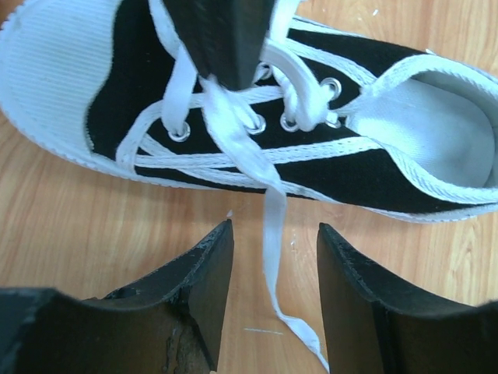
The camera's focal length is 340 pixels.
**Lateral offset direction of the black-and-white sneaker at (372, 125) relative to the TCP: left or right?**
right

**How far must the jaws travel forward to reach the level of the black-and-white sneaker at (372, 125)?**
0.048 meters

